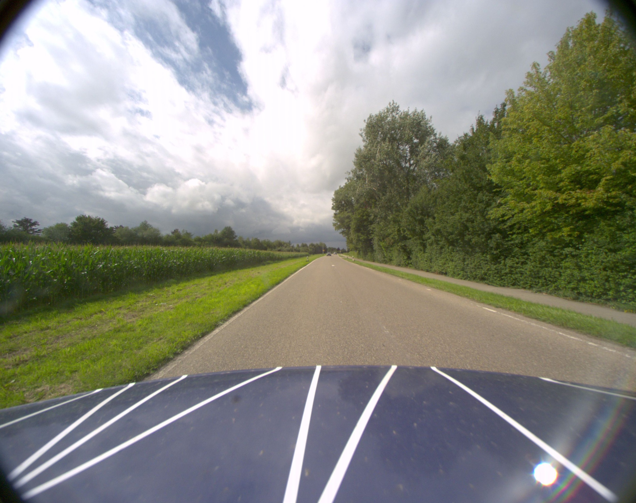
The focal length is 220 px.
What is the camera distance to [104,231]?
6308cm

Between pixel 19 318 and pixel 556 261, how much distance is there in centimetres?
1840

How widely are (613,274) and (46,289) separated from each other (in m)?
18.6

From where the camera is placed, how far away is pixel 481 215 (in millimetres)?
11990

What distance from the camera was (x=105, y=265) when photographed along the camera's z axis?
9.13 m

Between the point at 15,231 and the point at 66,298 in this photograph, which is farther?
the point at 15,231

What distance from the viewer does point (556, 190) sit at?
854 centimetres

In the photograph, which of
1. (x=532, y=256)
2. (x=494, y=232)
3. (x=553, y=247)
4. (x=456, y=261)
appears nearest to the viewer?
(x=553, y=247)

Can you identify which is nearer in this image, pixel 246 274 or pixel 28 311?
pixel 28 311

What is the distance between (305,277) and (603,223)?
43.3ft

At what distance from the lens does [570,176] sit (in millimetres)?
8089

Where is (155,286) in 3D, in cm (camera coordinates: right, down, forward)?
(-901, 176, 1233)

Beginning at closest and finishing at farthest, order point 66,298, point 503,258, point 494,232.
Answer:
point 66,298 → point 503,258 → point 494,232

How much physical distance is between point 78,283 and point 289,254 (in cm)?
4704

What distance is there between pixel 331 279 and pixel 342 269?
23.8 ft

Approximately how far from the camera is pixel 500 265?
11.9 meters

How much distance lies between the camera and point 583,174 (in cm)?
837

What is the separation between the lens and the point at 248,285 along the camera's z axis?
11476mm

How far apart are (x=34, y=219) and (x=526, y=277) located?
101m

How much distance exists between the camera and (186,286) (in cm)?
1083

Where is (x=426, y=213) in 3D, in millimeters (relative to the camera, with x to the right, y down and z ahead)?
(9709, -3637, 20231)

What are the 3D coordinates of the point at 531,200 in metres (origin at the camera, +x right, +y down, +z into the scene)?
(9.64, -2.44, 10.14)
